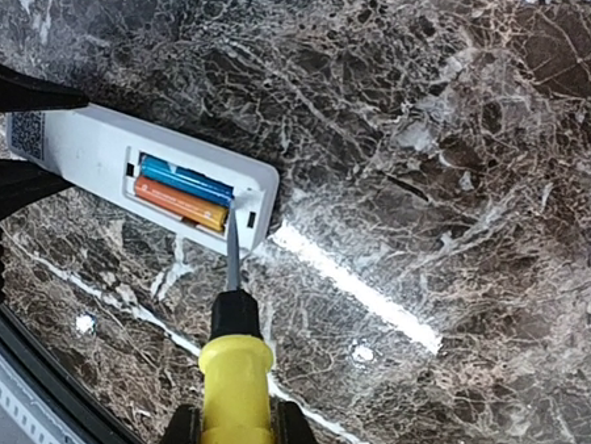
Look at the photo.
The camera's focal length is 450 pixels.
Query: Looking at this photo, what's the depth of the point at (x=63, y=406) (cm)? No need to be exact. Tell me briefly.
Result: The distance between the lens and the point at (x=63, y=406) is 28 centimeters.
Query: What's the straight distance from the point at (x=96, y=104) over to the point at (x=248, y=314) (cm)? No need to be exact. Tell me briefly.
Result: The real-world distance between the point at (x=96, y=104) and the point at (x=248, y=314) is approximately 15 centimeters.
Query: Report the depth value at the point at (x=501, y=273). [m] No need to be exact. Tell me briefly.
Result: The camera is separated from the point at (x=501, y=273) by 0.16 meters.
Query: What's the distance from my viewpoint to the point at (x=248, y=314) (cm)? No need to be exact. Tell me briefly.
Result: Looking through the camera, the point at (x=248, y=314) is about 11 centimeters away.
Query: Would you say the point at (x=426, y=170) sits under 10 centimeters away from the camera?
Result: Nope
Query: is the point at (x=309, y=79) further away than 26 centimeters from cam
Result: Nope
